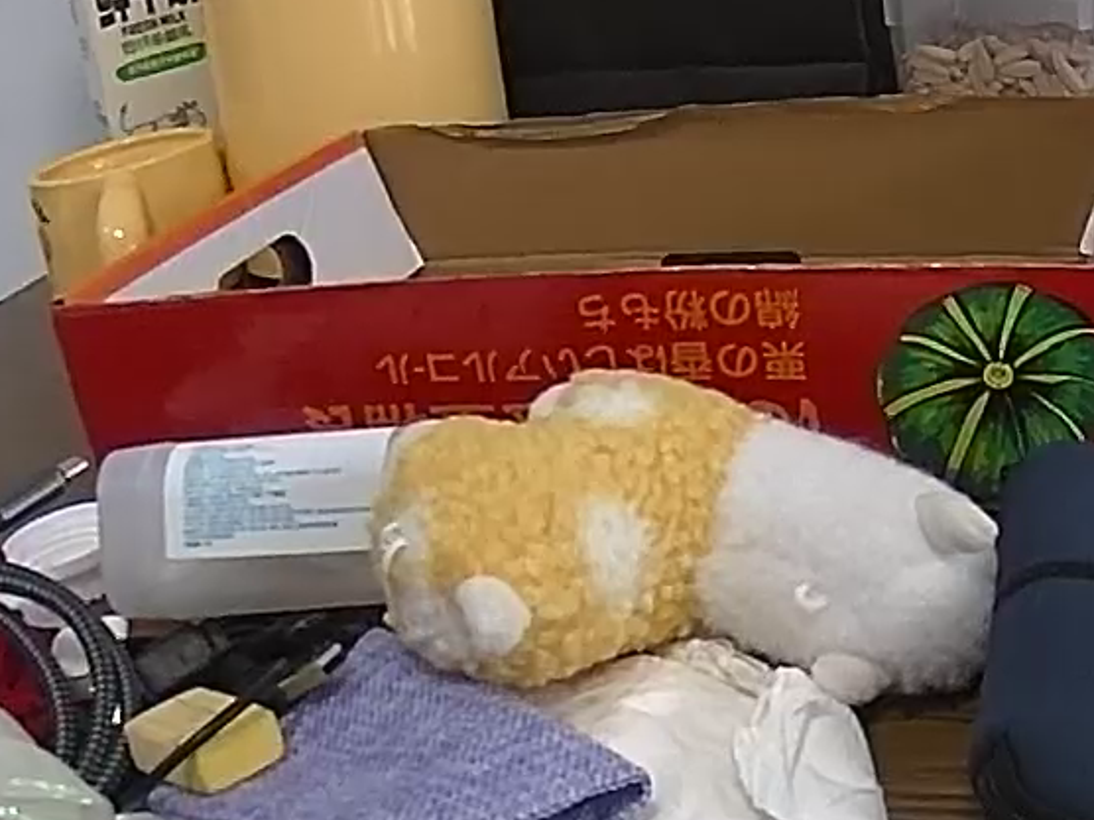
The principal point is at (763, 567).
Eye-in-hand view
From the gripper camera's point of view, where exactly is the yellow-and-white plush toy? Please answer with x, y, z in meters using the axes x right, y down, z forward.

-0.017, -0.023, 0.300

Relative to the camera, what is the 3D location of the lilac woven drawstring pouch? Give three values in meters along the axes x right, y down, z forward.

-0.055, 0.031, 0.251

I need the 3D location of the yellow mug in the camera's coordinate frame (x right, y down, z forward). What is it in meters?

-0.277, -0.186, 0.581

